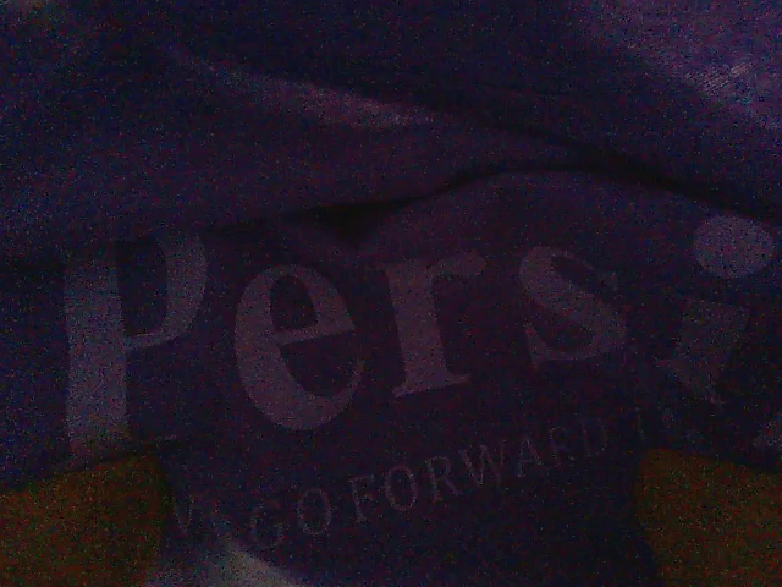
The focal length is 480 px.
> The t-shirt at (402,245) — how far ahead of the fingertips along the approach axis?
2.6 cm.
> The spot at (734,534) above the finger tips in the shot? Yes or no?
No.
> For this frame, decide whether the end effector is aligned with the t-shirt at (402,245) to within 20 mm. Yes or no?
No.
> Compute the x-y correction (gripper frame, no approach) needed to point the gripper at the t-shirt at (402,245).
0.1 cm right, then 3.8 cm up.
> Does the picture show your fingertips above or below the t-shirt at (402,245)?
Below.
